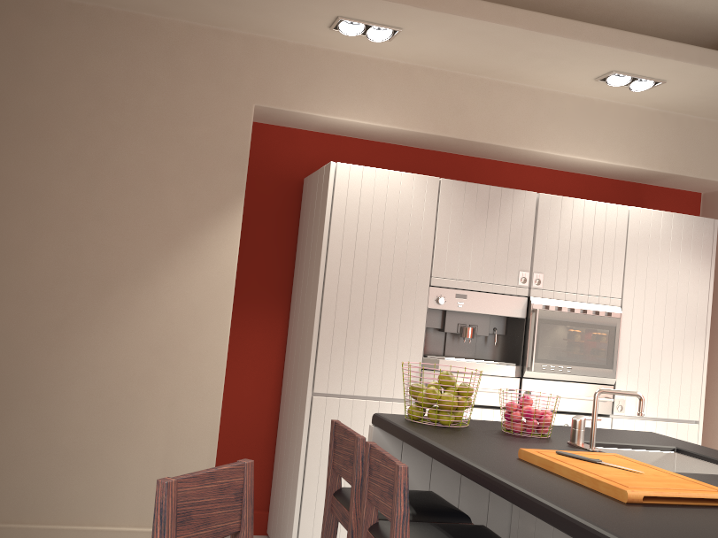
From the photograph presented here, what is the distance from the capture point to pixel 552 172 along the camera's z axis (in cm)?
556

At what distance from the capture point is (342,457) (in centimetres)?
294

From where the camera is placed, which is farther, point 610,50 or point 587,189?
point 587,189

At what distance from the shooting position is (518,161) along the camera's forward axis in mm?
5412

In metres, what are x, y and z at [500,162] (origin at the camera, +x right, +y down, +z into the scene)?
(0.98, -0.74, 5.45)

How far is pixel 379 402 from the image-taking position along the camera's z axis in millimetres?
4401

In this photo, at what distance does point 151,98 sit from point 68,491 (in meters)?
2.21

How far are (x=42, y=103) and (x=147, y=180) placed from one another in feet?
2.26

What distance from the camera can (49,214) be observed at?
13.8ft

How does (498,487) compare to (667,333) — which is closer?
(498,487)

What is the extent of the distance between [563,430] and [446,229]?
1.47m

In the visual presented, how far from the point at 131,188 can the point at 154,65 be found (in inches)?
28.2

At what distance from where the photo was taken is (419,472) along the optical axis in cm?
340

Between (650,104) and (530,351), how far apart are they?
191 cm

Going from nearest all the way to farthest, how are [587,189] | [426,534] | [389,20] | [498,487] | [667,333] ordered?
[498,487] < [426,534] < [389,20] < [667,333] < [587,189]

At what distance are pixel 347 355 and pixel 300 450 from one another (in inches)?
22.8

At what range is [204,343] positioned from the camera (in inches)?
175

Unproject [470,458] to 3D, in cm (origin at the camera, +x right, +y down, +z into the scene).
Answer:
(35, 60, 250)

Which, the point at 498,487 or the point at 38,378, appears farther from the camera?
the point at 38,378

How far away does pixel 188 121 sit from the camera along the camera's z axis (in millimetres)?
4435

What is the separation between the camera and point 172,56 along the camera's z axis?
4.42 meters

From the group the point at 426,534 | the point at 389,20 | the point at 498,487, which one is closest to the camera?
the point at 498,487

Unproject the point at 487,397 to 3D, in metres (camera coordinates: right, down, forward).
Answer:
(0.74, 0.75, 4.58)
